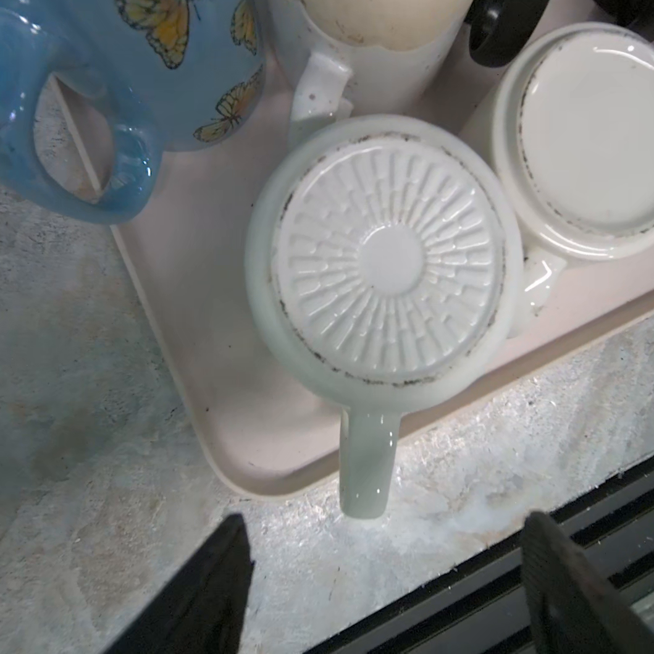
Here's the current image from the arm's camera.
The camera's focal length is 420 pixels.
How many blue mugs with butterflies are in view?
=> One blue mug
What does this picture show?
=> It shows several mugs on a pale tray, seen from above, with the dark fingers of a gripper at the bottom edge.
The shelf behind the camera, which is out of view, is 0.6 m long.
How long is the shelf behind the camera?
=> The shelf behind the camera is 0.6 m long.
How much left-right adjustment before the fingers are lined up with the smooth white mug located at (606, 125)? Reply in plain English.
=> It's 8.2 centimeters right.
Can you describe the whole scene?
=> A pale pinkish tray rests on a mottled grey surface and holds a group of mugs, some of them upside down. A blue mug decorated with butterflies is at the upper left, and an upturned pale mug with a radiating pattern on its base is near the middle. Dark gripper fingers reach in from below, and dark slats run across the lower right.
Sideways distance, fingertips to the ribbed white mug located at (389, 259)? Reply in plain English.
=> Just about 0.3 centimeters right.
